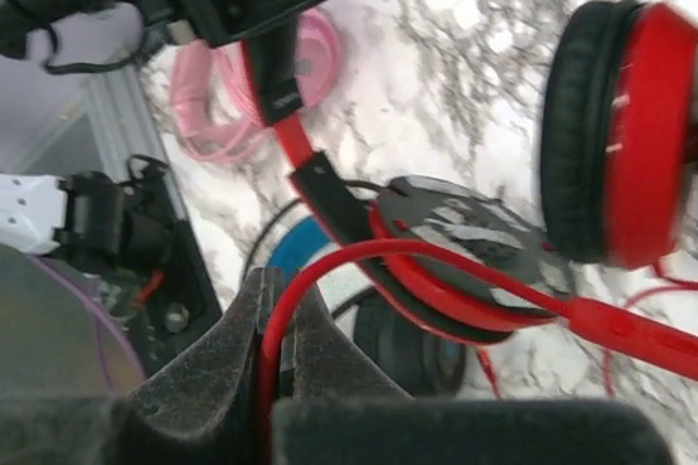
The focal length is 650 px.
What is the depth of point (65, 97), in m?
0.88
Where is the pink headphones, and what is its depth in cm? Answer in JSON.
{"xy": [221, 142], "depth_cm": 65.1}
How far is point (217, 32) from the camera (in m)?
0.23
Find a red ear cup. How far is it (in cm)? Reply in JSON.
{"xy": [613, 172], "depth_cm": 19.7}
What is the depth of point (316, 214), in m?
0.28
